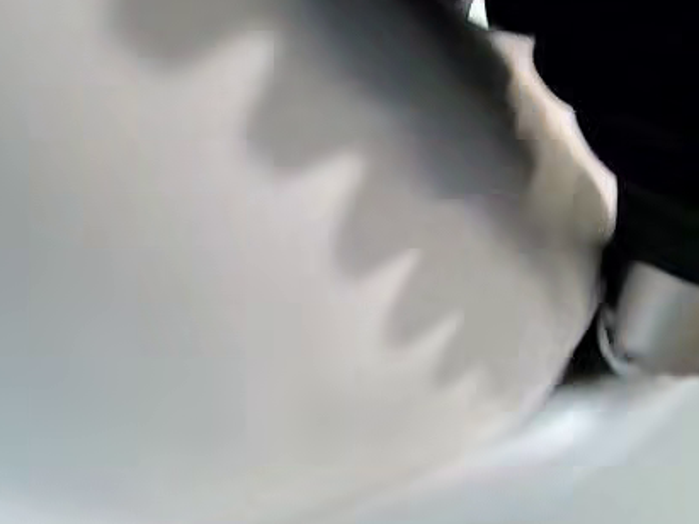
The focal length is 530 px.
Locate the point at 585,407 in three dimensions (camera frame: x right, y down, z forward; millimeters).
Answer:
(49, 30, 110)

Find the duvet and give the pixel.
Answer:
(150, 239)

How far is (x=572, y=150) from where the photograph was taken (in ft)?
0.287

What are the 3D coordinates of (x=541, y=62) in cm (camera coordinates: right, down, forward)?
(2.3, -2.4, 6.4)

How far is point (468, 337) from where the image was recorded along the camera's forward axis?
7.5 cm

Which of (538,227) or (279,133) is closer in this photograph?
(279,133)

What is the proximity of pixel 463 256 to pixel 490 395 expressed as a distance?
25 millimetres

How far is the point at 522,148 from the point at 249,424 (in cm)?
5.2

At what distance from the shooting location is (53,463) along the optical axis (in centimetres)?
5.7

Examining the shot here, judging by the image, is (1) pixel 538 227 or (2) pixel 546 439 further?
(2) pixel 546 439

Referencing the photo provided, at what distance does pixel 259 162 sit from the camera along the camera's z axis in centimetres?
5.6

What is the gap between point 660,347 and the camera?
8.9cm

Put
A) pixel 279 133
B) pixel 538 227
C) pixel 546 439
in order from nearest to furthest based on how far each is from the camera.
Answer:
pixel 279 133 < pixel 538 227 < pixel 546 439

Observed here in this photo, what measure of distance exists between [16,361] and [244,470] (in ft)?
0.098

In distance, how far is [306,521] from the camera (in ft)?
0.259

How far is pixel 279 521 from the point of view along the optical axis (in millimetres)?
76

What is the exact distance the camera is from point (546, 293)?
0.270 ft
